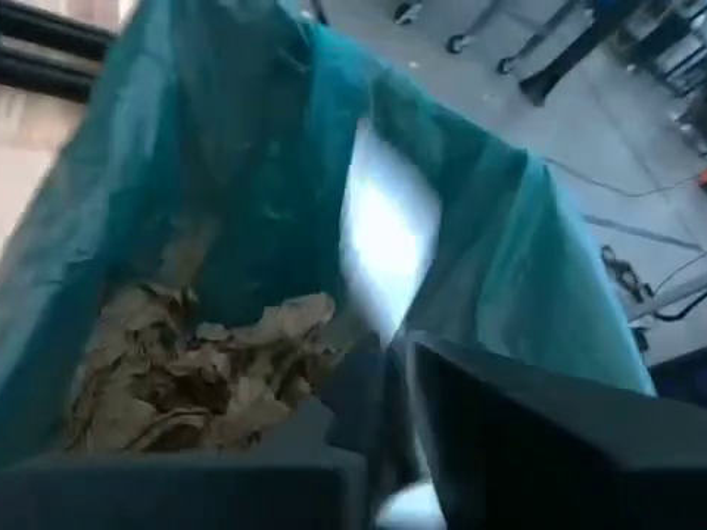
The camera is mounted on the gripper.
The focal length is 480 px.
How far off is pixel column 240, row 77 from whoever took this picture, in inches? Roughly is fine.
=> 7 inches, roughly.
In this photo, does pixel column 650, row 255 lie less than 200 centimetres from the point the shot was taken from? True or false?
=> false
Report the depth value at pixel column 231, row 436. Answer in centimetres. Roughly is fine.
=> It's about 21 centimetres away.
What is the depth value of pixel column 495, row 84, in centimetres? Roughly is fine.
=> Roughly 324 centimetres from the viewpoint.
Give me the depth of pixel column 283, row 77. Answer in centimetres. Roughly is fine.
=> It's about 17 centimetres away.
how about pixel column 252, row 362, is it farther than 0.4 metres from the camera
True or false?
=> false
